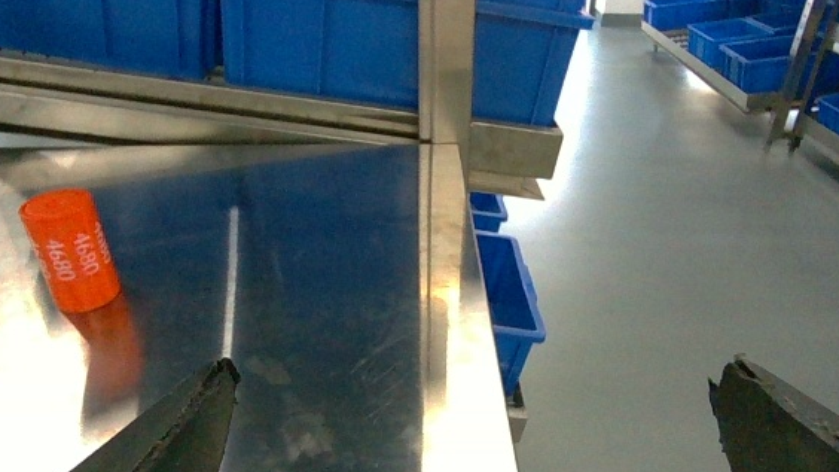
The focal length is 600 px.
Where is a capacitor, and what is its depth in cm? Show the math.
Position in the image: (69, 252)
Endpoints: (50, 191), (97, 309)
Apparent size = sqrt((97 - 50)**2 + (309 - 191)**2) = 127 px
Actual size ~ 9.4 cm
Depth = focal length * actual size / apparent size = 600 * 9.4 / 127 = 44.4 cm
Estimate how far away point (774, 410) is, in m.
0.08
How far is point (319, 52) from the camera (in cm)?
78.0
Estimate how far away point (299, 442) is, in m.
0.35
